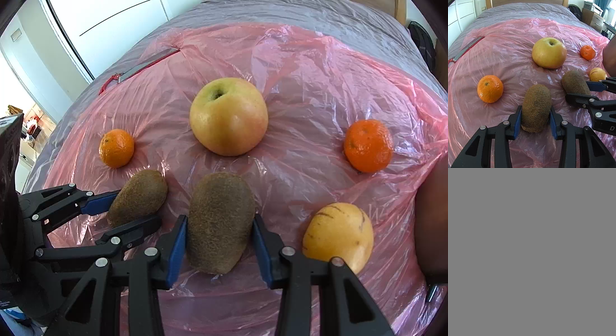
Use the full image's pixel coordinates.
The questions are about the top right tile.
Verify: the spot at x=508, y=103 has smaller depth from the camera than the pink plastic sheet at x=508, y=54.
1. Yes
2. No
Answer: 1.
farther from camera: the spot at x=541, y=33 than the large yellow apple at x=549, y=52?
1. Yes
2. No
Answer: 1.
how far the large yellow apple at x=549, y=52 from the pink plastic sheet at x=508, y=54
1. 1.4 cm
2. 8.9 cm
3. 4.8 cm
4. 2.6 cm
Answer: 2.
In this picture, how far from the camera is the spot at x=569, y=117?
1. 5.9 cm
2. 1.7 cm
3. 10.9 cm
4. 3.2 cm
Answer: 3.
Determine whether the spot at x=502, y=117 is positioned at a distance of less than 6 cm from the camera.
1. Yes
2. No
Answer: 2.
